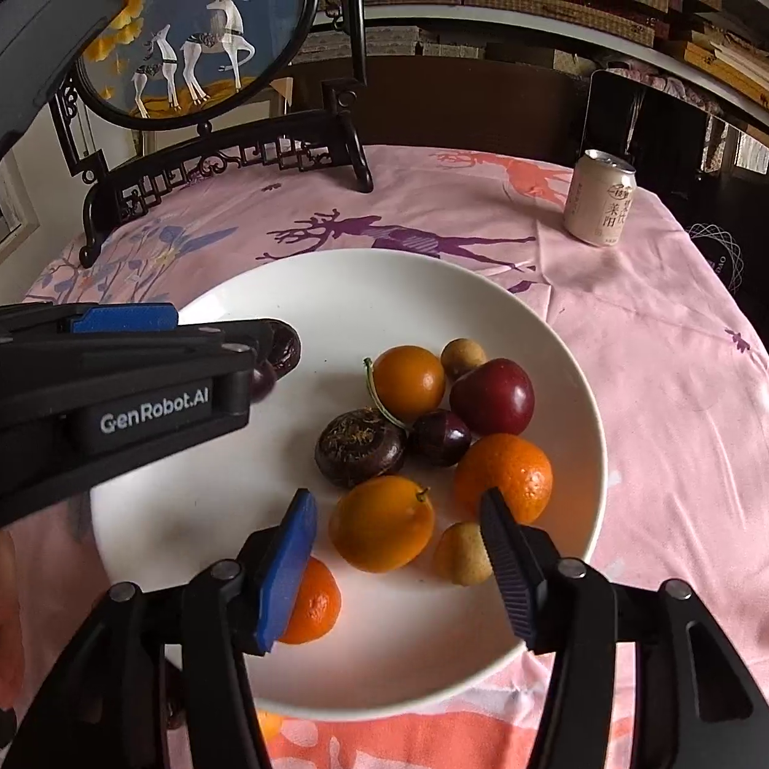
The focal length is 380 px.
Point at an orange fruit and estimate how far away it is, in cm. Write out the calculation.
Pixel: (503, 461)
Edge pixels: (455, 471), (552, 483)
Size in the image = √((552 - 455)² + (483 - 471)²) = 98 px
Physical size ≈ 3.9 cm
Depth = focal length × physical size / size in the image = 380 × 3.9 / 98 = 15.1 cm
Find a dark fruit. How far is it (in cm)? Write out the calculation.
Pixel: (492, 397)
Edge pixels: (449, 397), (533, 396)
Size in the image = √((533 - 449)² + (397 - 396)²) = 84 px
Physical size ≈ 3.9 cm
Depth = focal length × physical size / size in the image = 380 × 3.9 / 84 = 17.6 cm
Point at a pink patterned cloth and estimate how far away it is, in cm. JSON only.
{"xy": [711, 503], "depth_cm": 15.9}
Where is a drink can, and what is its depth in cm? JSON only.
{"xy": [602, 187], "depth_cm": 26.9}
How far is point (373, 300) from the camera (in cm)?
23.6
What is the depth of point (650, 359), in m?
0.223
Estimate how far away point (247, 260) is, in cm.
28.7
